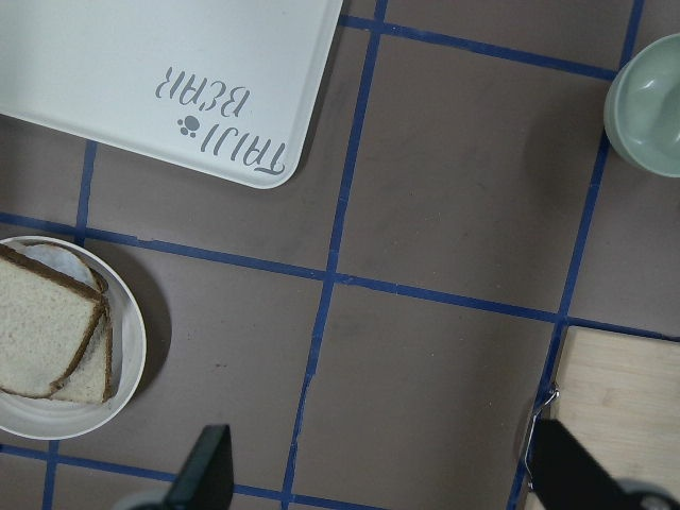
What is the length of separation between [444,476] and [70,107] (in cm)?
51.9

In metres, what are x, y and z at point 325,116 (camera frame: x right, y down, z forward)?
(-0.016, -0.131, 0.466)

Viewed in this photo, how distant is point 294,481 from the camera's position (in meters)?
0.516

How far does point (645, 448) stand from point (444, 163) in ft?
1.141

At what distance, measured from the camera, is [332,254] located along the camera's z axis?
0.484m

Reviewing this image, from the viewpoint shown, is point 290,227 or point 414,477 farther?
point 414,477

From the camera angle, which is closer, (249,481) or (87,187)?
(87,187)

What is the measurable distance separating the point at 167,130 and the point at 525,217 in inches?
13.86

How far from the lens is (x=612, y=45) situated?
1.510 ft

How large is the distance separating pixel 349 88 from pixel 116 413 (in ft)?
1.251

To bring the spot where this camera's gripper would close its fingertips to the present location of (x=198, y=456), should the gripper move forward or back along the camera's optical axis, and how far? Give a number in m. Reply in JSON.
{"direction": "back", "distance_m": 0.035}

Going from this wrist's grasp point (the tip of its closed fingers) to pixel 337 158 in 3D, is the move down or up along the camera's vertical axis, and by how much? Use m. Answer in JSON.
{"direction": "up", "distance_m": 0.149}

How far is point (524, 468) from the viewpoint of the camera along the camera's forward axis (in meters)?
0.517

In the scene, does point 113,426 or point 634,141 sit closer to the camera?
point 634,141

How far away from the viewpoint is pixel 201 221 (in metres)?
0.478

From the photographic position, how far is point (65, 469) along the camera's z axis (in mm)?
512

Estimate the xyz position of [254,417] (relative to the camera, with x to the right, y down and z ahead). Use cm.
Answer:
(-9.0, 16.6, 50.6)

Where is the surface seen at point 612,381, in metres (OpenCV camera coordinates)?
(0.268, 0.126, 0.490)

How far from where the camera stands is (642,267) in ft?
1.605

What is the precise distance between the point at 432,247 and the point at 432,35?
0.197m

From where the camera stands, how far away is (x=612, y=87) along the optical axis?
1.408 ft

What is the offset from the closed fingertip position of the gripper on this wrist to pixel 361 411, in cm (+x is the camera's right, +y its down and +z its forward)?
(0.8, 10.3, 34.6)

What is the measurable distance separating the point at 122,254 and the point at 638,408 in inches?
21.01

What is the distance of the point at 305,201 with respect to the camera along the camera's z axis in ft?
1.564

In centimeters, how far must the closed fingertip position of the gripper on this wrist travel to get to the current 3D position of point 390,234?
33.3
